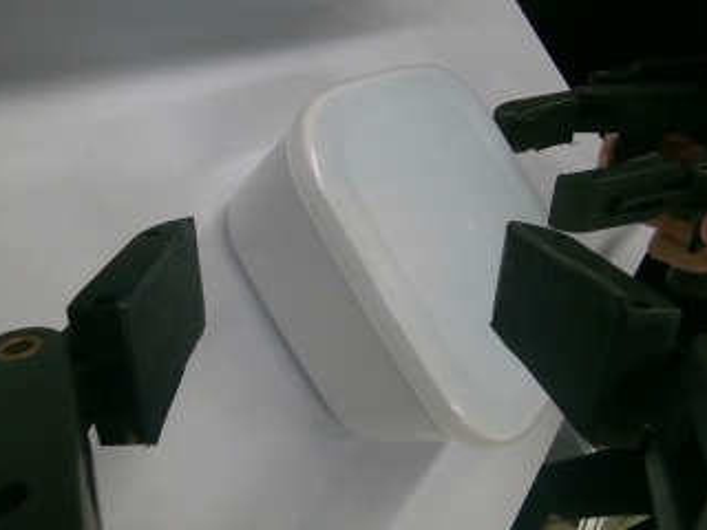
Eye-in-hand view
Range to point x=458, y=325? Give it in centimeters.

Approx. 14.9 cm

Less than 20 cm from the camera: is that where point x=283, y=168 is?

Yes

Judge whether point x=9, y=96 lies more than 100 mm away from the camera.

Yes

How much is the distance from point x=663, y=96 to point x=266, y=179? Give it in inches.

Approx. 7.2 in

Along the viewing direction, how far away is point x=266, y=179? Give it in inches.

Approx. 5.8 in

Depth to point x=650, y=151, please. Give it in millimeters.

Approx. 232 mm

